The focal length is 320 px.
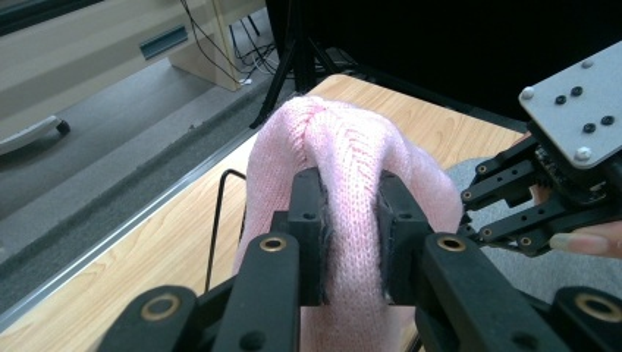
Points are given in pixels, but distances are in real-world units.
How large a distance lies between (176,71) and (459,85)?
1520 millimetres

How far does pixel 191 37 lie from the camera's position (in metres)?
1.37

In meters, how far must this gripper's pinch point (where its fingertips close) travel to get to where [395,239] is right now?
0.04

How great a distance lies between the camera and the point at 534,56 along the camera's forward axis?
3.447 feet

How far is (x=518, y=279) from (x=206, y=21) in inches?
59.22

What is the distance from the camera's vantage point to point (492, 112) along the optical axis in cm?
128.3

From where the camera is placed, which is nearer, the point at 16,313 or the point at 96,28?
the point at 16,313

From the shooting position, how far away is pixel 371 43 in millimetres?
1466

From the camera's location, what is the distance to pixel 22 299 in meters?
0.98

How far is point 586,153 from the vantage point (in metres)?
0.14

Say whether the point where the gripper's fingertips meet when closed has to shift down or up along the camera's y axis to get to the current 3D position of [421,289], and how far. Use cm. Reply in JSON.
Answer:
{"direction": "down", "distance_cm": 1.9}

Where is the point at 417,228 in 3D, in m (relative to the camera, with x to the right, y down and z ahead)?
(0.026, 0.013, 0.078)

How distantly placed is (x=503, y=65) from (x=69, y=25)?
1.48 meters

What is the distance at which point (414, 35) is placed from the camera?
4.256ft

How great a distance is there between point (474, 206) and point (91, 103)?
1.98m

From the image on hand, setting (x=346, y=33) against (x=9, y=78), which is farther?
(x=346, y=33)

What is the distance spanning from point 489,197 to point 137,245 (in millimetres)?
387

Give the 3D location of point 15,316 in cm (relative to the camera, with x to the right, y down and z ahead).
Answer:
(-88.5, 41.8, 94.8)

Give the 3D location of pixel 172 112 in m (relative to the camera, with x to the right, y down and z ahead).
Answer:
(-0.692, -0.319, 1.579)

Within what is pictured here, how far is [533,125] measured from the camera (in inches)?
7.13

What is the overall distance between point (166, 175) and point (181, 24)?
2.064 feet

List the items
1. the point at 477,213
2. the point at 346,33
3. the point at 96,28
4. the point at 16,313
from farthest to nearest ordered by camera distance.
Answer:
the point at 346,33 > the point at 96,28 > the point at 16,313 > the point at 477,213

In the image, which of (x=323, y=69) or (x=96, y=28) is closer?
(x=96, y=28)

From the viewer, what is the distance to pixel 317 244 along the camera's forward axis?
0.08 metres

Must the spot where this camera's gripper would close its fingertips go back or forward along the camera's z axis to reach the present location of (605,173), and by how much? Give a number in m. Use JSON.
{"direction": "forward", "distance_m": 0.044}

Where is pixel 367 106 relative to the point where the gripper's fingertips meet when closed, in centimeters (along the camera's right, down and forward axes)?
(8.7, -12.8, 43.5)

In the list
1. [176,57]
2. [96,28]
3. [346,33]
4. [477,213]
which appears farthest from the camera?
[176,57]
